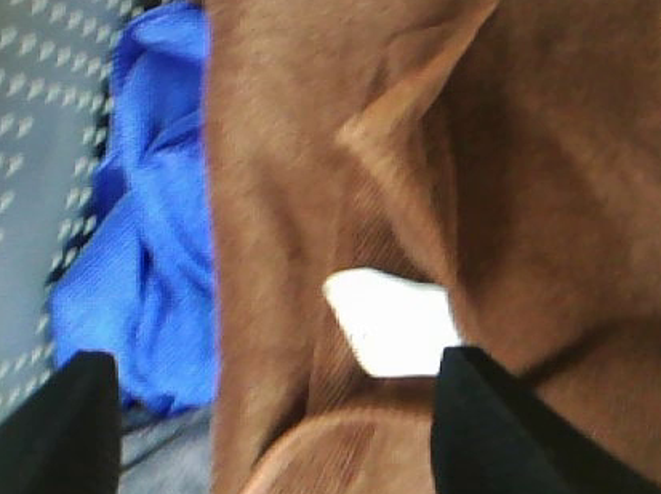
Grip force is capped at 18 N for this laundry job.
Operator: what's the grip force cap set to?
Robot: 18 N
Operator: Would you say the grey perforated basket at (36, 122) sits under 9.1 centimetres away from the camera? True or false?
Robot: False
Operator: What is the depth value of the point at (263, 254)? Use cm.
Robot: 21.6
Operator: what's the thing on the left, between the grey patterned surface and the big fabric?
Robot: It's a crumpled piece of bright blue cloth.
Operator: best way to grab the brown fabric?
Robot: pinch a raised fold and lift gently
Operator: Depth order question: does the small white tag at (391, 320) come after the point at (647, 434) going away from the camera? True or false?
Robot: False
Operator: Which object has the greater depth, the towel at (405, 122) or the blue cloth at (148, 248)?
Robot: blue cloth
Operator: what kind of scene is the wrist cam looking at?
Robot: A close-up of loose, crumpled fabric next to a grey surface with rows of small light marks.
